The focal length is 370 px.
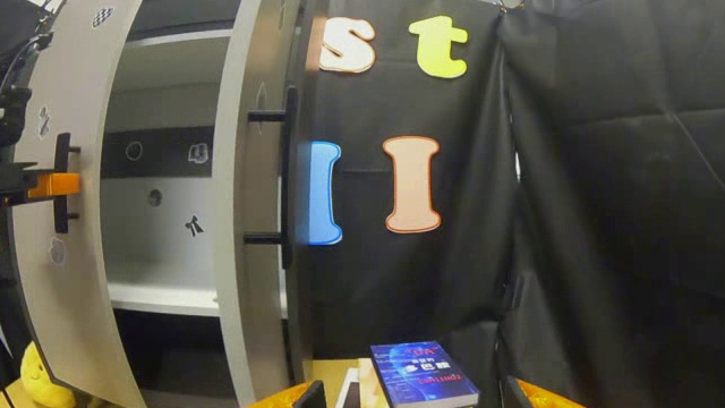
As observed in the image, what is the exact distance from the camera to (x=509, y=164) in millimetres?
1071

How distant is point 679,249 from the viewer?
19.23 inches

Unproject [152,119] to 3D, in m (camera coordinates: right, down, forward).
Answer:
(-0.483, -0.223, 0.713)

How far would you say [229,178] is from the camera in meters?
0.224

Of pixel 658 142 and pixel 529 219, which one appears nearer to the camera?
pixel 658 142

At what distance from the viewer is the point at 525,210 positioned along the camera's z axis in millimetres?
1028

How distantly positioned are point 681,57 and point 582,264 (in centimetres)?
61.1

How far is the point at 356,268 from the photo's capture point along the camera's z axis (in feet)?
3.583

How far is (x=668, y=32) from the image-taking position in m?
0.450

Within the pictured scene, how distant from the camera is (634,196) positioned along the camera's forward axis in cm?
60.1

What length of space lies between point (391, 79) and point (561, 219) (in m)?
0.701

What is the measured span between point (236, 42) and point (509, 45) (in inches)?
43.96

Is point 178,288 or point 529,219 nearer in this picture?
point 178,288

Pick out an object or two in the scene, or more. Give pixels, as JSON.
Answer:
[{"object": "yellow toy", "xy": [44, 384]}]

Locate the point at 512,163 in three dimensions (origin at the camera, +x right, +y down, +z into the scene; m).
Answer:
(0.465, -0.150, 1.068)

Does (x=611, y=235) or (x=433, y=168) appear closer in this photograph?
(x=611, y=235)

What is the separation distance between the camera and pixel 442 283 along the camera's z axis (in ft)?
3.758

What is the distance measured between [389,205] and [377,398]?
0.627m
